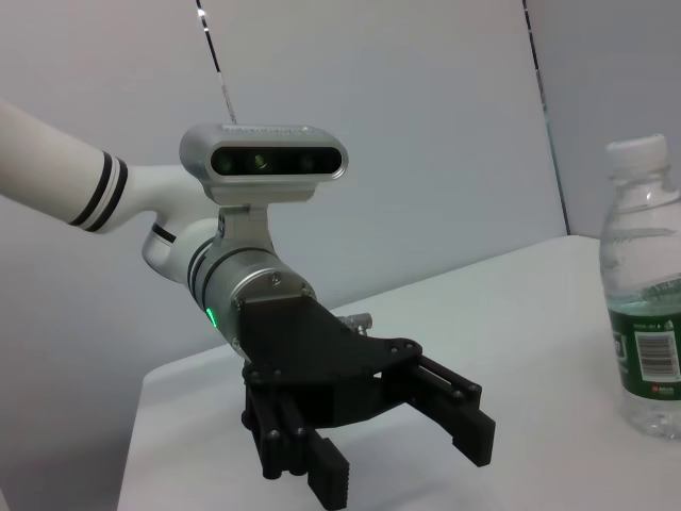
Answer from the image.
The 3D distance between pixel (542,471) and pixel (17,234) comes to 25 inches.
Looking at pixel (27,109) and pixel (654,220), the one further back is pixel (27,109).
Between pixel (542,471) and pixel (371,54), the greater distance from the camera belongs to pixel (371,54).
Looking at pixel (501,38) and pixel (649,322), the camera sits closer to pixel (649,322).
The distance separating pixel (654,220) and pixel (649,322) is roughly 2 inches.
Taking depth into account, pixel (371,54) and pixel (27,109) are 16 inches apart.
